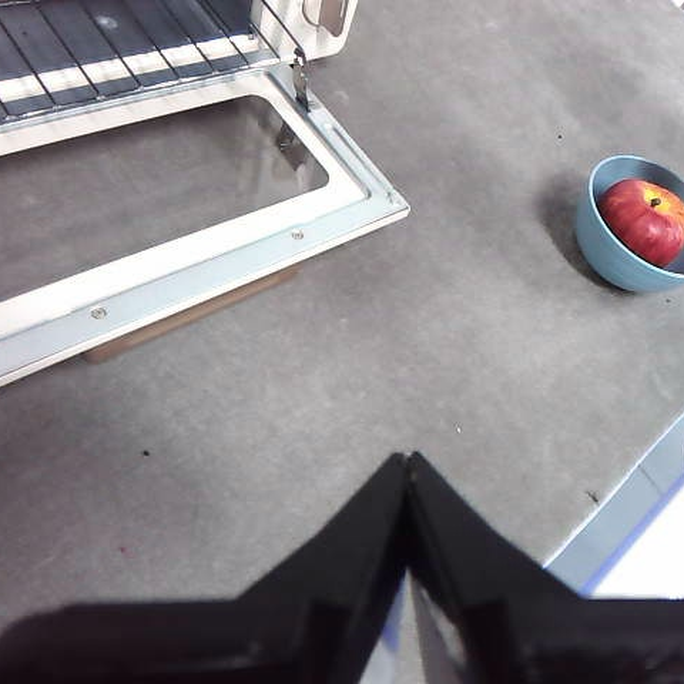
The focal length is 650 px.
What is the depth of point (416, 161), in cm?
52.2
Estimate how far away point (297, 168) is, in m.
0.475
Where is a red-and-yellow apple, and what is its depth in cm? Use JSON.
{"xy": [646, 218], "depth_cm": 49.6}
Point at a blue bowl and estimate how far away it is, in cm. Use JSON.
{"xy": [609, 255], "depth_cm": 49.3}
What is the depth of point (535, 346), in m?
0.467
